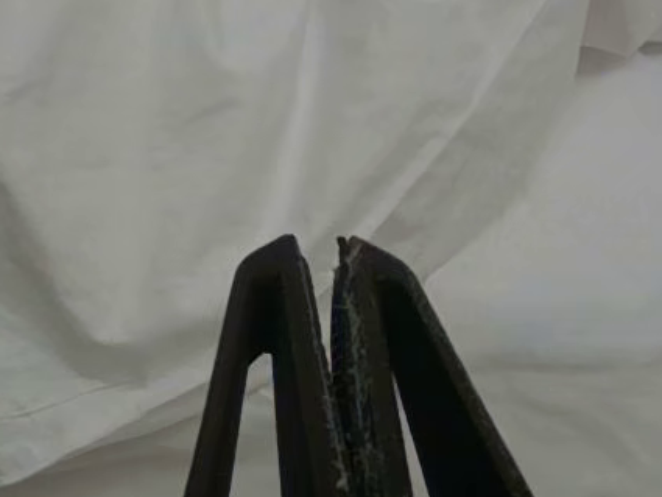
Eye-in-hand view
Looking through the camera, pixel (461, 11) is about 14.3 inches away.
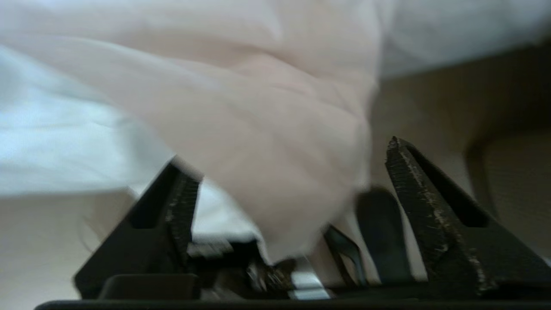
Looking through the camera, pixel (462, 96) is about 29.4 inches away.
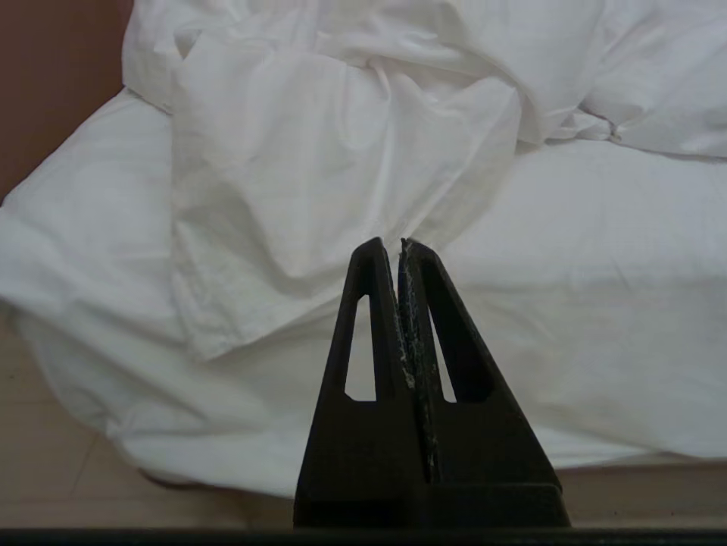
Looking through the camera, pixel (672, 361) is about 17.2 inches away.
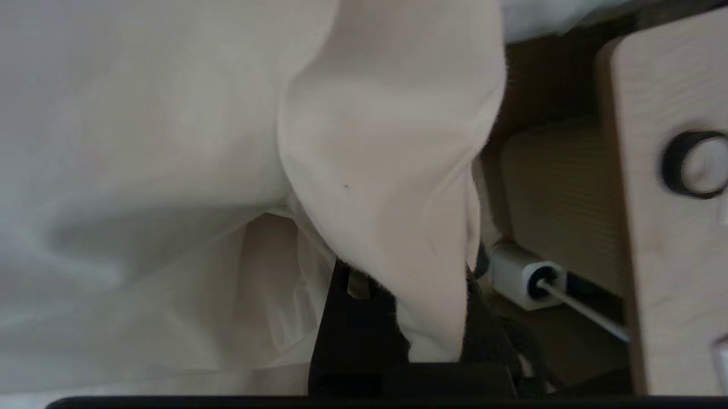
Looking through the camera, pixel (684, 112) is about 11.7 inches away.
